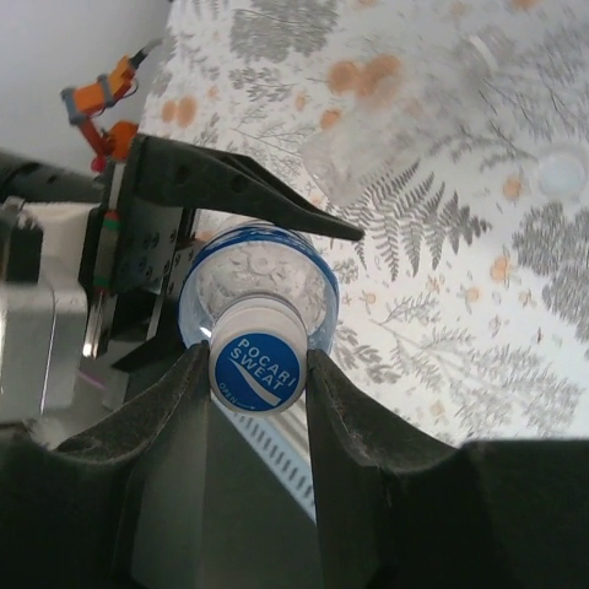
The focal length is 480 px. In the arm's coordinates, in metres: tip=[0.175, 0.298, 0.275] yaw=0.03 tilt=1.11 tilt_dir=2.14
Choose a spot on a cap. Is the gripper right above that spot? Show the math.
Cap: at (259, 336)
Where the gripper would land: (260, 354)
Error right in the image ≈ 0.008 m
Error up in the image ≈ 0.006 m
Image right, in the arm's axes = (cos(yaw), sin(yaw)) = (cos(0.03), sin(0.03)) = (1.000, 0.030)
Image up, in the arm's axes = (-sin(yaw), cos(yaw)) = (-0.030, 1.000)
Move = error right * image right + error up * image up = 0.008 * (1.000, 0.030) + 0.006 * (-0.030, 1.000) = (0.008, 0.006) m
Goal = tip + move = (0.175, 0.298) + (0.008, 0.006) = (0.183, 0.304) m
Distance to move = sqrt(0.008^2 + 0.006^2) = 0.010 m
Lined up (within 0.02 m)? 0.010 < 0.02, so yes
